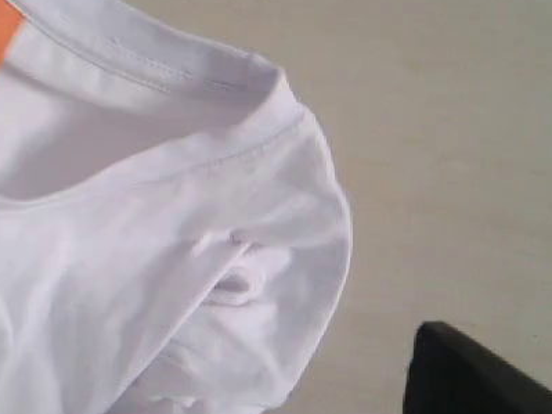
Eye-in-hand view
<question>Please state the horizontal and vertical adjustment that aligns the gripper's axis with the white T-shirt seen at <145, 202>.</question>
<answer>Move the gripper 1.4cm to the left and 3.6cm down.</answer>
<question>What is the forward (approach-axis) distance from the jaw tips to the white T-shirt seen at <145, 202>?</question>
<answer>The white T-shirt seen at <145, 202>: 18.5cm.</answer>
